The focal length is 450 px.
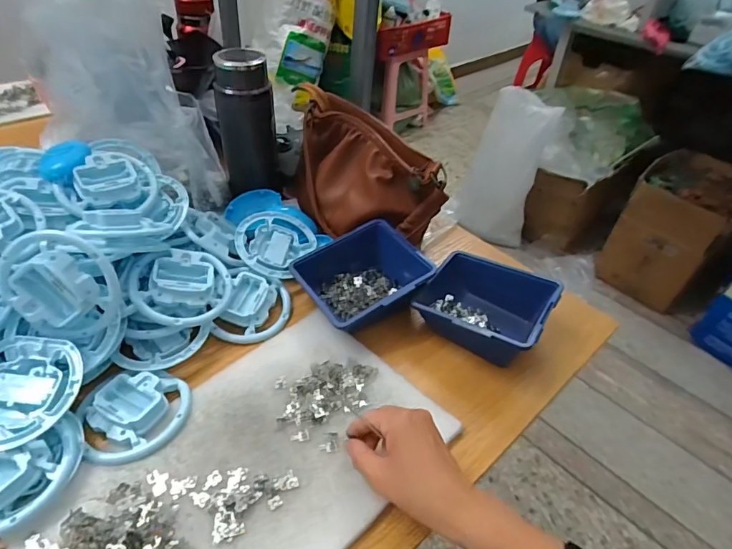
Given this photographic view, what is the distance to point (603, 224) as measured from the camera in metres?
1.499

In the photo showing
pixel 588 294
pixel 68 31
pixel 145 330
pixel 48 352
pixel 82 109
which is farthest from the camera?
pixel 588 294

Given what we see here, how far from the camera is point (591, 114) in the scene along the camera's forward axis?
5.373ft

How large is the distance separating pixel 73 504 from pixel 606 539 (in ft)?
3.574

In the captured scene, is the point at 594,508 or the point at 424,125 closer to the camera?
the point at 594,508

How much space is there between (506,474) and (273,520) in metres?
0.893

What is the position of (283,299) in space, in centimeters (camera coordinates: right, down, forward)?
(-9.9, 3.0, 54.7)

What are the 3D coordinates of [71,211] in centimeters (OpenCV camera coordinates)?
(-32.1, -6.8, 49.2)

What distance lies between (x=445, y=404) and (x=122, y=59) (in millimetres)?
555

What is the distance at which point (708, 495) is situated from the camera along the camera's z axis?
1.074 m

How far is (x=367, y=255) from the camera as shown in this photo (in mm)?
588

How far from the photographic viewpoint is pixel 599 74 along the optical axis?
5.283 ft

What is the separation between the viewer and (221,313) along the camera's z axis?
0.499 metres

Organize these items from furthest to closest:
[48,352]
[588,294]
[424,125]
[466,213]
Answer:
[424,125] → [466,213] → [588,294] → [48,352]

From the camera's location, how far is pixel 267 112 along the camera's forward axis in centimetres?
58.9

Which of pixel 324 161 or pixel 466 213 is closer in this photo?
pixel 324 161

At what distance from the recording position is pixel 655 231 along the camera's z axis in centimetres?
135.8

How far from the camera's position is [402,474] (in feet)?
1.114

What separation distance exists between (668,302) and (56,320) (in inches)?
61.50

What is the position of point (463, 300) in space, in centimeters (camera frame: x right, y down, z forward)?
(12.4, 3.3, 57.2)

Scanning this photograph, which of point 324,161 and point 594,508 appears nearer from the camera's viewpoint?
point 324,161

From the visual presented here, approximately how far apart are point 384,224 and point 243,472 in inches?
12.70

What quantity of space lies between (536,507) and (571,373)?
73.3 centimetres
